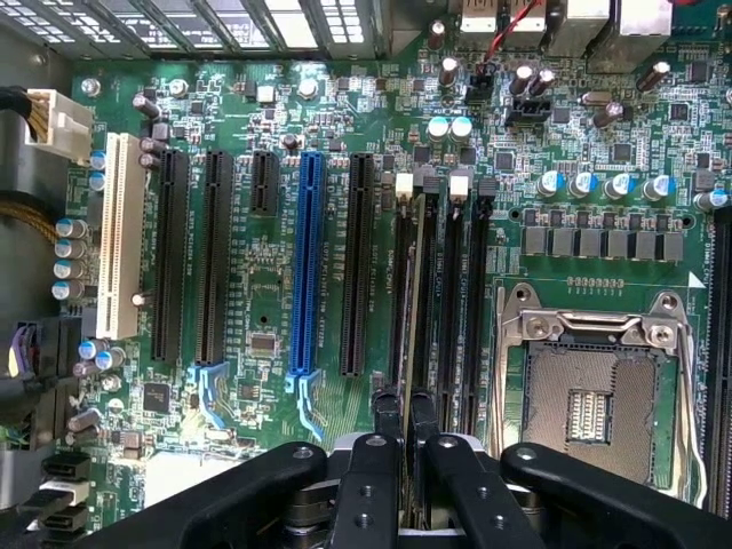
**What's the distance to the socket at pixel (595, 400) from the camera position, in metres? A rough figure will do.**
0.18 metres

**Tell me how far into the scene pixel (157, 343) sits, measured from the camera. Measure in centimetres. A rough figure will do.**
19 centimetres

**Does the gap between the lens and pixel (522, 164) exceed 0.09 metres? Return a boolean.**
true

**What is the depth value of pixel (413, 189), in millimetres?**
182 millimetres

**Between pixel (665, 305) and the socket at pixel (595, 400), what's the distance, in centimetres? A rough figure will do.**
5 centimetres

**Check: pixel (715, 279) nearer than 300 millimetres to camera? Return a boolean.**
true

